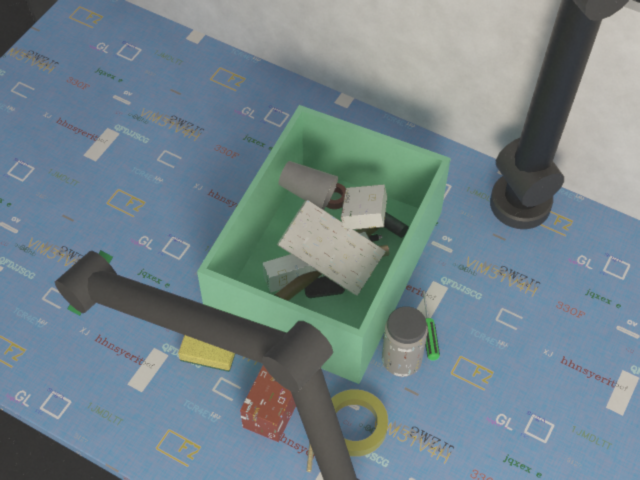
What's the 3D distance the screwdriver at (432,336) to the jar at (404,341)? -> Around 0.14 m.
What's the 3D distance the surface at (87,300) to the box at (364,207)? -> Around 0.60 m.
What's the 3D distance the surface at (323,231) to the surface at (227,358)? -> Around 0.28 m.
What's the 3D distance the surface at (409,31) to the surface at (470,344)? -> Around 0.59 m.
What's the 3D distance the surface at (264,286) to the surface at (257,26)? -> Around 0.58 m.
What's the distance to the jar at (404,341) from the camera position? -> 1.71 m, roughly.
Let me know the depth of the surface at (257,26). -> Looks like 2.16 m.
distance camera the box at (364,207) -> Approximately 1.83 m.
